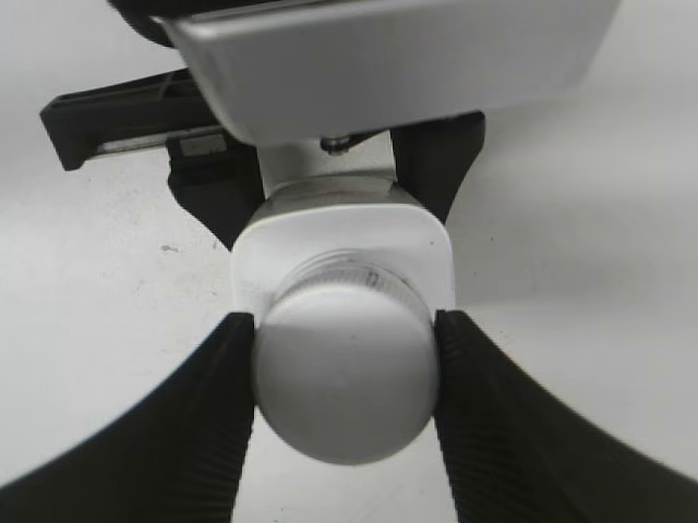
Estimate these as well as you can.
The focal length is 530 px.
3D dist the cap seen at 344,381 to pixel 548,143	158 mm
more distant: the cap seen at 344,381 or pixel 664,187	Pixel 664,187
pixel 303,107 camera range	81 mm
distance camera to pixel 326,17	72 mm
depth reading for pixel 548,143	220 mm
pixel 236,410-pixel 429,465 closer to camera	Pixel 236,410
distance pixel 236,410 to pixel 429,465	165 mm
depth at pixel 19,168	234 mm
